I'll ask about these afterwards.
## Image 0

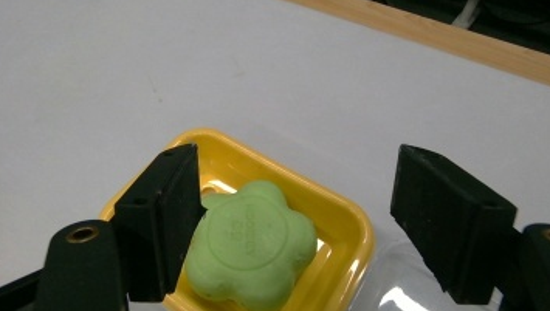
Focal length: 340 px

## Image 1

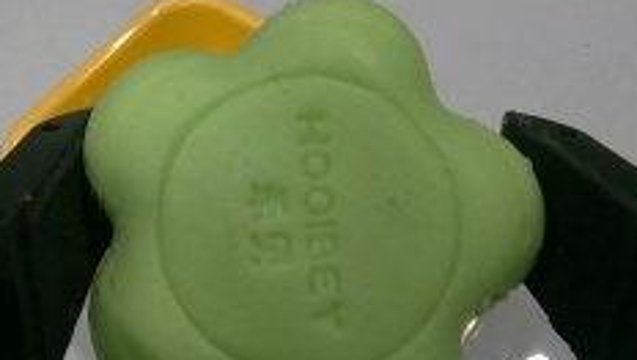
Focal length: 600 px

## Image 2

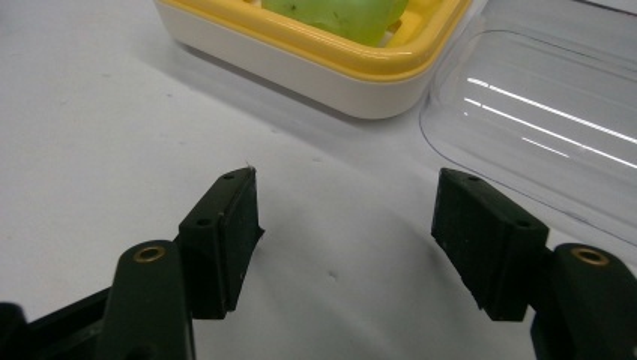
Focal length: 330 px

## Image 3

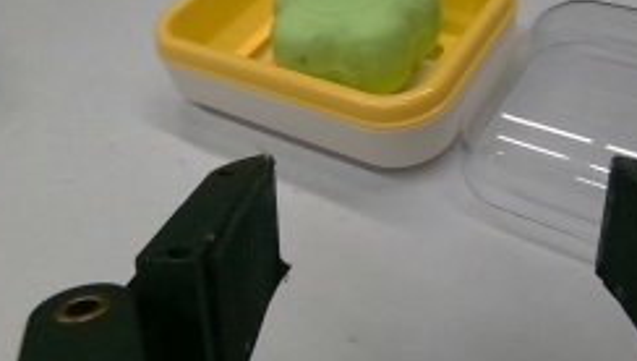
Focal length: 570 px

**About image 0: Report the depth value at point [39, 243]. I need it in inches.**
7.9in.

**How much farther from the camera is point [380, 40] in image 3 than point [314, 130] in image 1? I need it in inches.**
4.8in.

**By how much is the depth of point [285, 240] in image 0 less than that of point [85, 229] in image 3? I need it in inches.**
2.6in.

